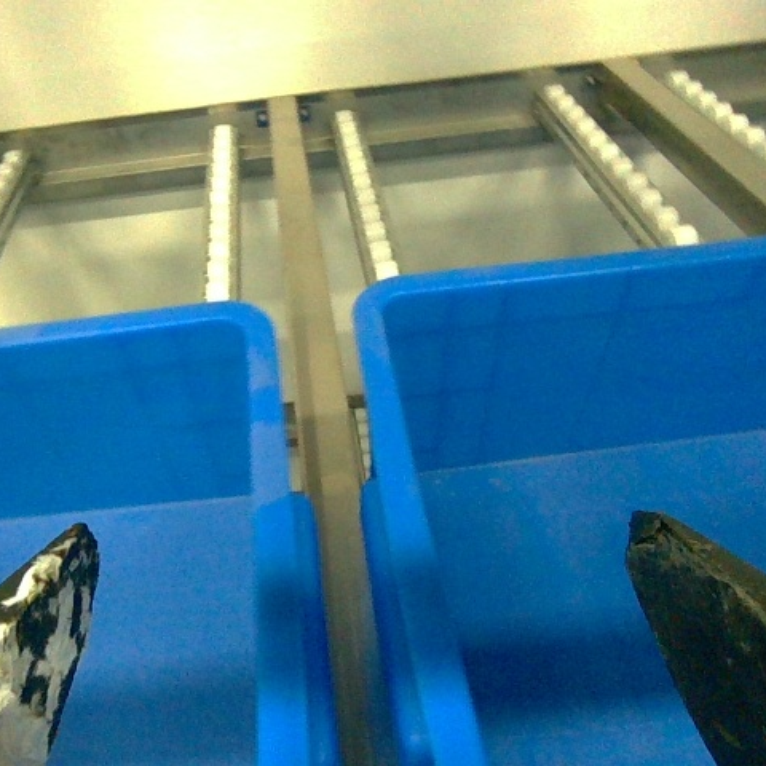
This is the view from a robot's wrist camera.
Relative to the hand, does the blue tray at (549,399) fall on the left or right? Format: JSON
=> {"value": "right"}
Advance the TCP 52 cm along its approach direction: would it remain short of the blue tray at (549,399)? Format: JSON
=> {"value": false}
